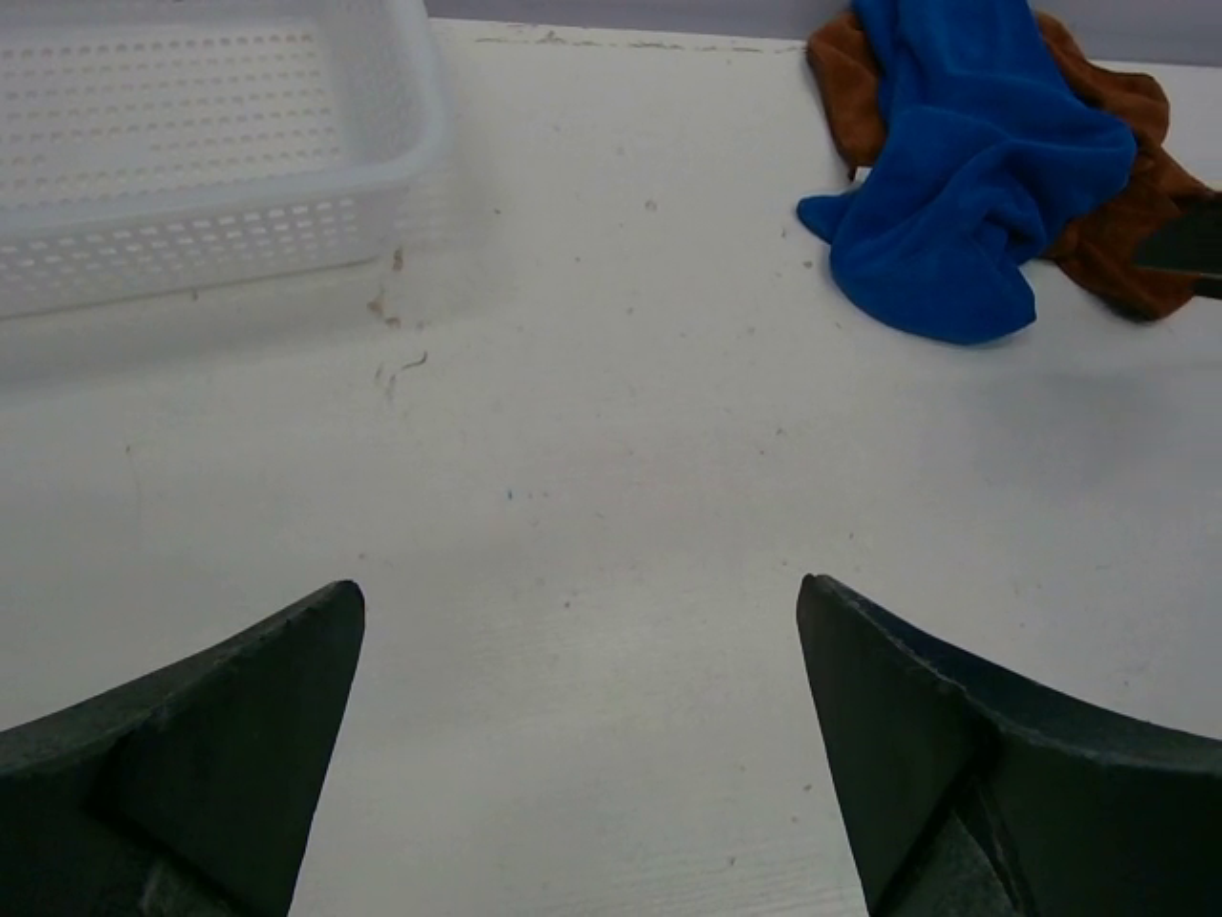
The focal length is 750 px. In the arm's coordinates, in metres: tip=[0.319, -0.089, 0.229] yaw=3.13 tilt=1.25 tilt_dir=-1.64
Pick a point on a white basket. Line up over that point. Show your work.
White basket: at (193, 142)
Where the gripper would land: (522, 699)
Offset right in the image ≈ -0.203 m
Offset up in the image ≈ 0.301 m
Image right, in the arm's axes = (cos(yaw), sin(yaw)) = (cos(3.13), sin(3.13)) = (-1.000, 0.012)
Image up, in the arm's axes = (-sin(yaw), cos(yaw)) = (-0.012, -1.000)
Move = offset right × image right + offset up × image up = -0.203 × (-1.000, 0.012) + 0.301 × (-0.012, -1.000) = (0.199, -0.303) m
Target = tip + move = (0.319, -0.089) + (0.199, -0.303) = (0.518, -0.392) m
Distance to move = √(0.199² + (-0.303)²) = 0.363 m
Lined up already (within 0.02 m)? 0.363 ≥ 0.02, so no
